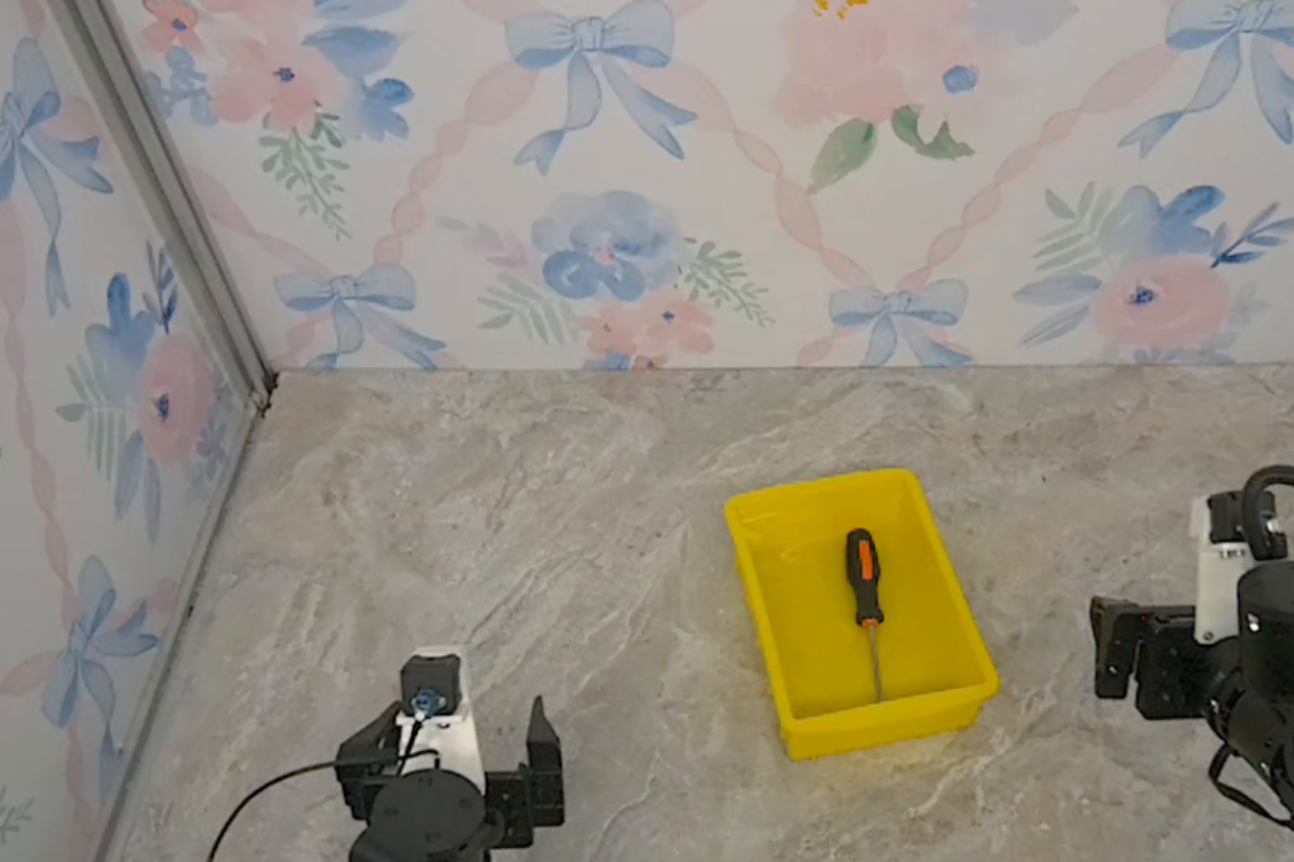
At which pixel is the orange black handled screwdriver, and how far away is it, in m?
(866, 566), 1.038 m
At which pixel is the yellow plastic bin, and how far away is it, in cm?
(833, 679), 99.3 cm
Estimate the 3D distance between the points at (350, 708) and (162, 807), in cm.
16.0
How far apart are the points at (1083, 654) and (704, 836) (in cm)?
37.1
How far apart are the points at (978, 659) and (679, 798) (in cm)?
26.8
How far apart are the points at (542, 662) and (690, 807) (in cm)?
18.6
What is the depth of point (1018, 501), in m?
1.12
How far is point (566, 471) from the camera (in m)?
1.15
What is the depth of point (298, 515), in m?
1.11
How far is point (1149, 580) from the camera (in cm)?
106.6
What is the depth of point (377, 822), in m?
0.59
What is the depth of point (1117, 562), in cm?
108.5
